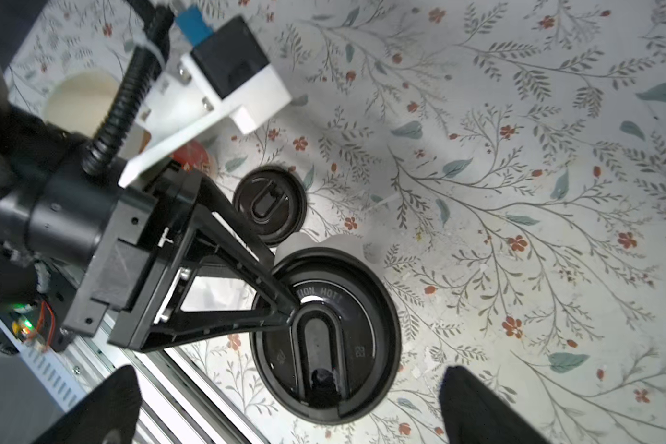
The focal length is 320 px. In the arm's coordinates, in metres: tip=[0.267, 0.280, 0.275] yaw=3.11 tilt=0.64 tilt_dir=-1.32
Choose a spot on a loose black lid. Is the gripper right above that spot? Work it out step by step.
Loose black lid: pixel (270, 206)
Going straight down, the gripper lands at: (348, 289)
Gap right in the image ≈ -0.084 m
Gap up in the image ≈ 0.085 m
Image right, in the arm's axes = (cos(yaw), sin(yaw)) = (cos(3.11), sin(3.11)) = (-1.000, 0.032)
Image up, in the arm's axes = (-sin(yaw), cos(yaw)) = (-0.032, -1.000)
Move = gap right × image right + gap up × image up = -0.084 × (-1.000, 0.032) + 0.085 × (-0.032, -1.000) = (0.081, -0.088) m
Goal = tip + move = (0.267, 0.280) + (0.081, -0.088) = (0.348, 0.192) m
Length of the move = √(0.081² + (-0.088)²) = 0.120 m
Lined up (within 0.02 m)? 0.120 ≥ 0.02, so no
